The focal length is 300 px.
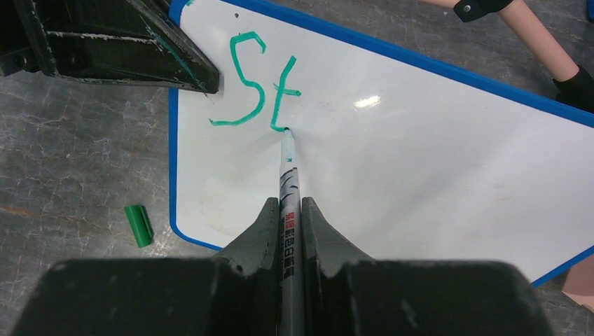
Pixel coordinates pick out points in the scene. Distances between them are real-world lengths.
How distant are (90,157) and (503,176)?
34.9 centimetres

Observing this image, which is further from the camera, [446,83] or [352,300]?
[446,83]

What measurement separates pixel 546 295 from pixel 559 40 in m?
0.297

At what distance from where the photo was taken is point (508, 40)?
1.161 feet

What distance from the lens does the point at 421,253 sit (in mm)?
247

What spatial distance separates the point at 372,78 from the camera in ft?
0.527

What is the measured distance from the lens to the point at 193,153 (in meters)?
0.210

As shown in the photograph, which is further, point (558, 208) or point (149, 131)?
point (149, 131)

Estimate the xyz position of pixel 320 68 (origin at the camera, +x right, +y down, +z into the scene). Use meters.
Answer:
(0.013, -0.054, 0.162)

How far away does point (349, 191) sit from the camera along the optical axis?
8.37 inches

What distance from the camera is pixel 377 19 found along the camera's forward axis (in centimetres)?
34.3

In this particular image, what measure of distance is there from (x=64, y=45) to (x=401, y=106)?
0.177 meters

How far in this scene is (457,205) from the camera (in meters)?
0.205

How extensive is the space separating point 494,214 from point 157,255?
11.27 inches

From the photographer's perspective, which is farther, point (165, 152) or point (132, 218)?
point (165, 152)

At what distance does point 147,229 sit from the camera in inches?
11.41

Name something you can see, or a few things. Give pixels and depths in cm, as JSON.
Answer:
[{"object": "green marker", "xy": [288, 169], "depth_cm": 15.4}, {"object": "whiteboard", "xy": [420, 161], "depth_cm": 18.9}]

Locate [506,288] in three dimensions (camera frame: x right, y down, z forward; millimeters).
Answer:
(22, 12, 31)
